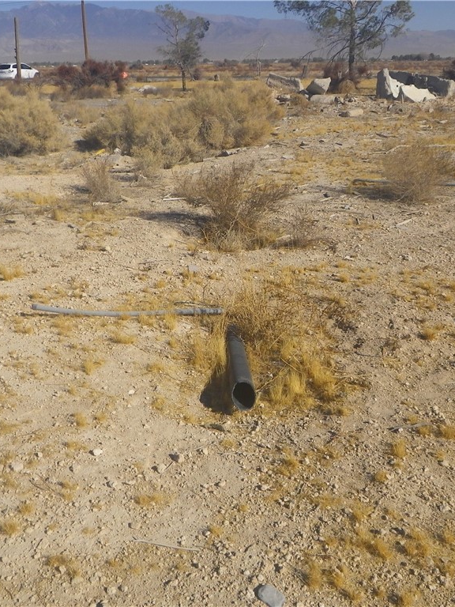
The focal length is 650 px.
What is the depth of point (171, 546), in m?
2.260
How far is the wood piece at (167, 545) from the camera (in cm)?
226.7
